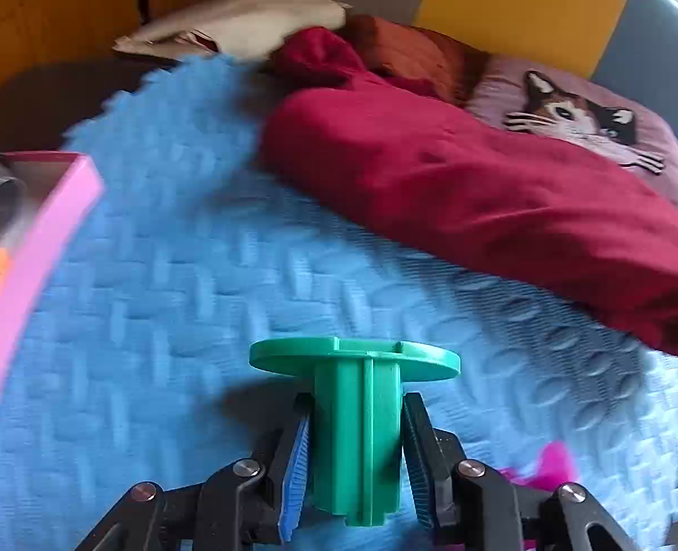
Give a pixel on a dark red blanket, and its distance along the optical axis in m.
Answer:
(477, 200), 0.159 m

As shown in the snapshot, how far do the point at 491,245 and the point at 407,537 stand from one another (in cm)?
13.8

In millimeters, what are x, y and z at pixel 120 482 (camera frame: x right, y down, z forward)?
(-91, 80, 100)

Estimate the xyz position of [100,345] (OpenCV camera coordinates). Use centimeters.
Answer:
(-11.1, 2.9, 12.9)

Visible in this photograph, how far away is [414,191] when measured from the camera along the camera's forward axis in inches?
6.41

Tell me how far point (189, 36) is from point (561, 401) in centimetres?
53.6

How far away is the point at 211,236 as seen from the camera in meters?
0.166

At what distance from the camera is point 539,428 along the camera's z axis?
13.2 cm

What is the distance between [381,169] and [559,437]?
161 mm

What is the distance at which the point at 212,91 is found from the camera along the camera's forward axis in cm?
24.3

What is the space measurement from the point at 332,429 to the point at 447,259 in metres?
0.113

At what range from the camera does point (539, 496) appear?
0.060 meters

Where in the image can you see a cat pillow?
(578,115)

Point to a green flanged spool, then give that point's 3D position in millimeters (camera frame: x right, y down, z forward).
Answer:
(356,436), at (5, 45, 89)

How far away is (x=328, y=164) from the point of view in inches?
6.41

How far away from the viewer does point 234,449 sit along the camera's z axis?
0.116 meters

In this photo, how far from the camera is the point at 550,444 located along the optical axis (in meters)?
0.128

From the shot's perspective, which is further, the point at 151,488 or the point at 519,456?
the point at 519,456

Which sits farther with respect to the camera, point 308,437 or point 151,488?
point 308,437

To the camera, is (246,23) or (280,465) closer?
(280,465)
